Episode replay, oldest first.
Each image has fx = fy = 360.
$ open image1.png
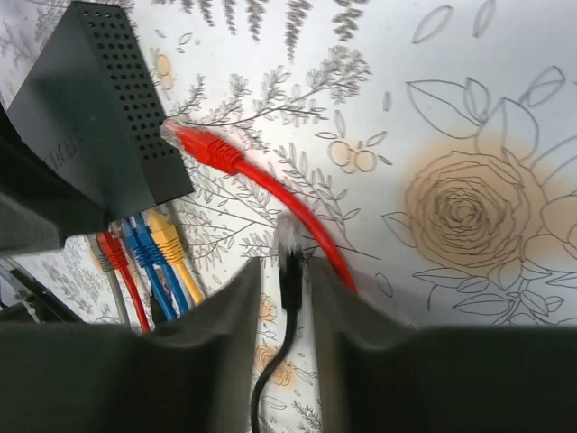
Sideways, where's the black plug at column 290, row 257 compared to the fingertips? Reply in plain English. 0.2 cm to the right, roughly.
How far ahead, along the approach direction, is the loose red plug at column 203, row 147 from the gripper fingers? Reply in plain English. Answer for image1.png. 4.6 cm in the pointing direction.
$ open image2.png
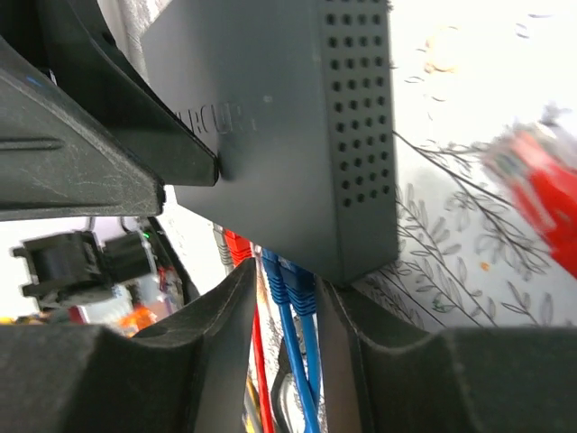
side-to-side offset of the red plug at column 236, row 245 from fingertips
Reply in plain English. Approximately 2.7 cm to the left.
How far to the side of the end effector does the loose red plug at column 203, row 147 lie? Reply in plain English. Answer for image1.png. About 3.7 cm to the left, I think.
